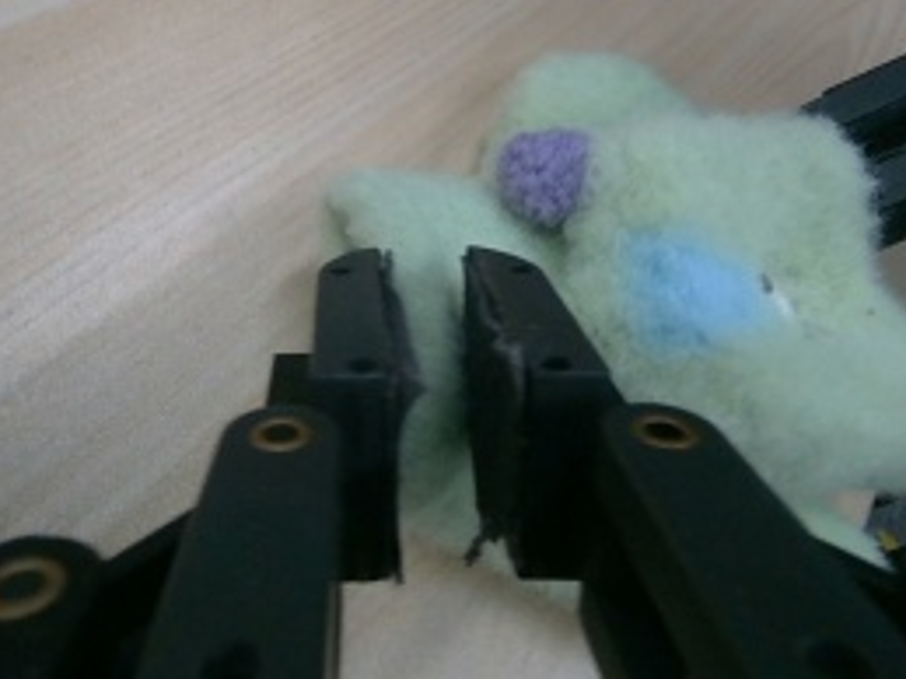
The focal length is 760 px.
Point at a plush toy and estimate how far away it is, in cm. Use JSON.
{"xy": [690, 215], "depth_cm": 12.0}
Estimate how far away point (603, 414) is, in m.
0.070
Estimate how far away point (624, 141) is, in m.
0.110
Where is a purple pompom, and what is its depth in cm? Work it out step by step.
Position in the image: (547, 155)
Endpoints: (543, 131), (543, 225)
Size in the image = 225 − 131 = 94 px
Real size ≈ 1.5 cm
Distance from the camera = focal length × real size ÷ size in the image = 760 × 1.5 ÷ 94 = 12.1 cm
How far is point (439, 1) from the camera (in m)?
0.191
